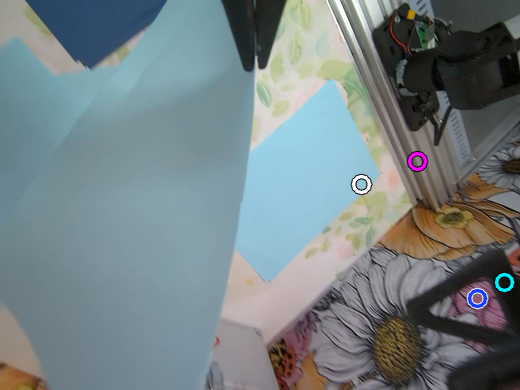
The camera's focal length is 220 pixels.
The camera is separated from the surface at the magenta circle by 45.6 centimetres.
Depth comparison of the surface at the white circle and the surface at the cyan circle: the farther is the surface at the white circle.
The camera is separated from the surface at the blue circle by 40.4 centimetres.
